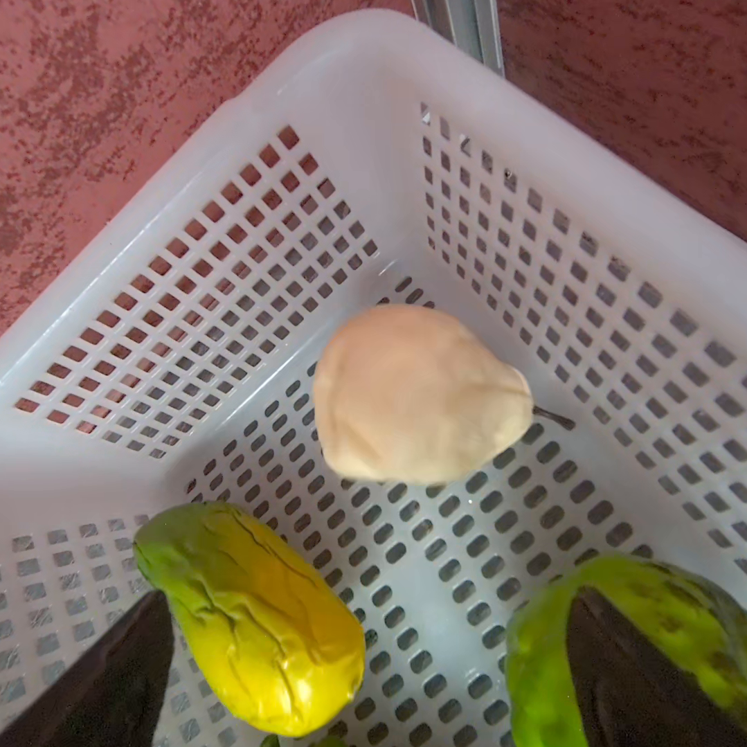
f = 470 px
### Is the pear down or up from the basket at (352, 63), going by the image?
down

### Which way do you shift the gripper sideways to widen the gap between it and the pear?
left

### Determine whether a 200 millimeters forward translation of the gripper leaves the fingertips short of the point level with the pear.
no

